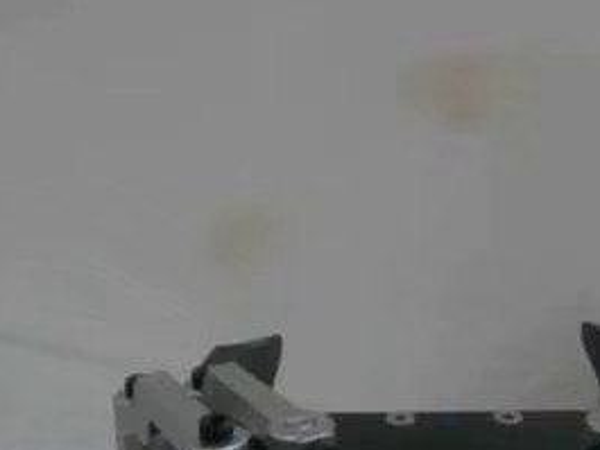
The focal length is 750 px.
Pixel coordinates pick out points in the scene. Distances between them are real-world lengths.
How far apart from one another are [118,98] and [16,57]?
0.296 ft

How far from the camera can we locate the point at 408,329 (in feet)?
2.297

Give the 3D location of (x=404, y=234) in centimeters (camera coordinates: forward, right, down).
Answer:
(68.8, 9.8, 0.8)

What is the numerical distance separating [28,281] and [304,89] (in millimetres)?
292

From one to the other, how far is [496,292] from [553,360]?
0.090 m

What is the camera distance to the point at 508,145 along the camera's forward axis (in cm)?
67.9

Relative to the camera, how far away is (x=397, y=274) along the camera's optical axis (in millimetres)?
693

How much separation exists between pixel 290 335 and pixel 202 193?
15.2 centimetres

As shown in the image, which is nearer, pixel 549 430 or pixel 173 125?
pixel 549 430

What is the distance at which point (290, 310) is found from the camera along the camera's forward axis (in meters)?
0.695

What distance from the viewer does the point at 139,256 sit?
68.5cm

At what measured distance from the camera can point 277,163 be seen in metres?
0.676

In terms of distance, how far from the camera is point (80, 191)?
2.221ft

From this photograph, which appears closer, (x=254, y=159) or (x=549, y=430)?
(x=549, y=430)

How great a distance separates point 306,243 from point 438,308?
0.453 ft

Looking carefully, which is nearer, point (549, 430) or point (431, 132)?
point (549, 430)

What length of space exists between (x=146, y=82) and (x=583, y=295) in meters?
0.451

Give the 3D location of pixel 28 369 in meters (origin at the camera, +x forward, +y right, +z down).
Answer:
(0.638, -0.214, 0.114)

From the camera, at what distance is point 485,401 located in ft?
2.338

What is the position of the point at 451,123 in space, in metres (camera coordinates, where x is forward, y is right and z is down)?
(0.674, 0.141, -0.094)

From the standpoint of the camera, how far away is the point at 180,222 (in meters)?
0.682
